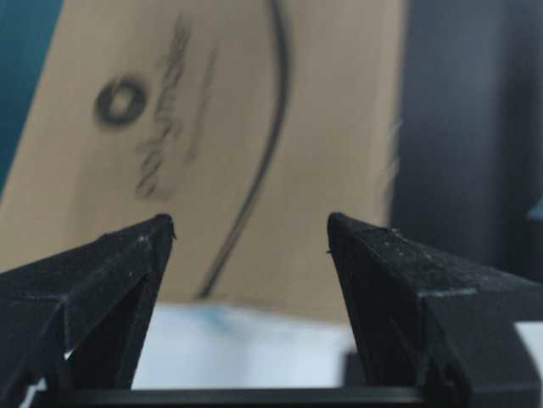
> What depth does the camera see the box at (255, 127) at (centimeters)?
Close to 27.8cm.
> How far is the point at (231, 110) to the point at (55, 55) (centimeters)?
It's about 11.5cm.
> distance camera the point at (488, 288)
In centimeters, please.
9.1cm or so.
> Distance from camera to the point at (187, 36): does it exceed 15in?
nope
